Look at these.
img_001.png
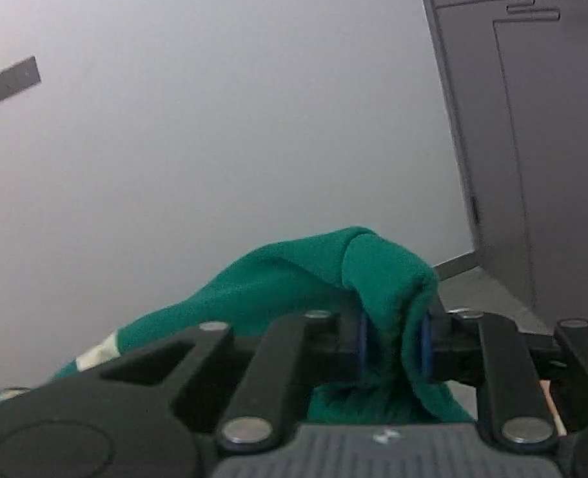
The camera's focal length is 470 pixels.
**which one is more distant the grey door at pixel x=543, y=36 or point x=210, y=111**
That would be point x=210, y=111.

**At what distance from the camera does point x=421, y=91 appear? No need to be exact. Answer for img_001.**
It's 5 ft away.

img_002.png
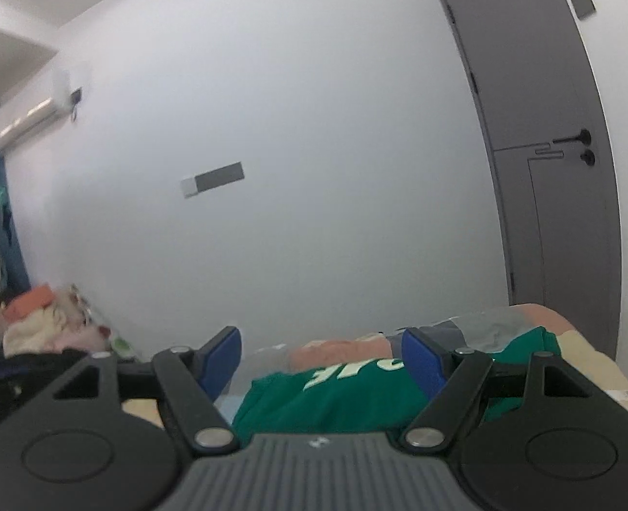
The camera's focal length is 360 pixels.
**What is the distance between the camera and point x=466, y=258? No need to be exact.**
Point x=466, y=258 sits about 6 ft away.

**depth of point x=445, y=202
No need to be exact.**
Approximately 6 ft.

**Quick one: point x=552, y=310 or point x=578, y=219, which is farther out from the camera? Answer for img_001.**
My answer is point x=552, y=310.

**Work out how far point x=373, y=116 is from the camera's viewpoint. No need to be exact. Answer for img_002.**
5 ft from the camera.

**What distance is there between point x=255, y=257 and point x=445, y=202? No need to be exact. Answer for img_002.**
Estimated: 3 ft.

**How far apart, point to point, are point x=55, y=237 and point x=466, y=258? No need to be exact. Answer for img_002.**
That's roughly 8 ft.

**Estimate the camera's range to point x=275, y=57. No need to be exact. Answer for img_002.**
Roughly 5 ft from the viewpoint.

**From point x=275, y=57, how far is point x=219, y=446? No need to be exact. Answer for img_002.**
Approximately 6 ft.

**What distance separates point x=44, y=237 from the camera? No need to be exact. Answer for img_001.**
Roughly 5 ft from the viewpoint.

